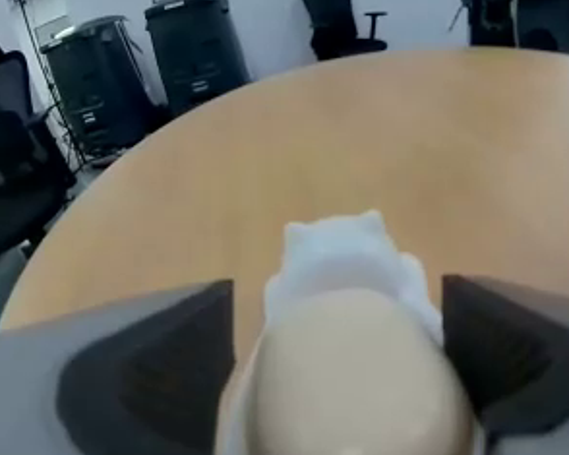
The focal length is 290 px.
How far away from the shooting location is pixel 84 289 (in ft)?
0.71

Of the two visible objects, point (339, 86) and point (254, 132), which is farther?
point (339, 86)

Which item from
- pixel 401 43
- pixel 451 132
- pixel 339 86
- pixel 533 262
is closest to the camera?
pixel 533 262

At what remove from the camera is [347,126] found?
1.053 feet

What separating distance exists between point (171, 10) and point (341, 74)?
5.112ft

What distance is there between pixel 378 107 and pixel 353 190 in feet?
0.58

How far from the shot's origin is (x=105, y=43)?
4.895 ft

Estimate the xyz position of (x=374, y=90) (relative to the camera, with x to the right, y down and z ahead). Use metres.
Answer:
(0.135, -0.204, 0.391)

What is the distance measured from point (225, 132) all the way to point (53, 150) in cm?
118.7

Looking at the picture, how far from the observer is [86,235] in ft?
0.89

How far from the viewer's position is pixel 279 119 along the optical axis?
1.222 ft

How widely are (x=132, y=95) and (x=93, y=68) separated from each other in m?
0.31

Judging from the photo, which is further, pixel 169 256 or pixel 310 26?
pixel 310 26

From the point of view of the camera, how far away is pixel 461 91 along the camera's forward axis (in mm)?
333

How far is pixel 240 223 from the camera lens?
0.24 meters

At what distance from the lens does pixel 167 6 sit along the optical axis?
1349mm

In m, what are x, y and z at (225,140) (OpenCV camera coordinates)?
(-0.077, -0.107, 0.358)

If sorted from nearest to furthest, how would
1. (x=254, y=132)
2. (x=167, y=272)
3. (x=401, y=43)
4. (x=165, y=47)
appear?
(x=167, y=272)
(x=254, y=132)
(x=165, y=47)
(x=401, y=43)

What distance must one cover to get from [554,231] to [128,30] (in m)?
2.70

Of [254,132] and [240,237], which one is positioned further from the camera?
[254,132]

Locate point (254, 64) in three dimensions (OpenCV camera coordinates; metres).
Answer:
(-0.280, -1.310, 2.147)

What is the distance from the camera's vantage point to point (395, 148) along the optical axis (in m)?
0.27

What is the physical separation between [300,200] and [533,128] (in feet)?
0.87
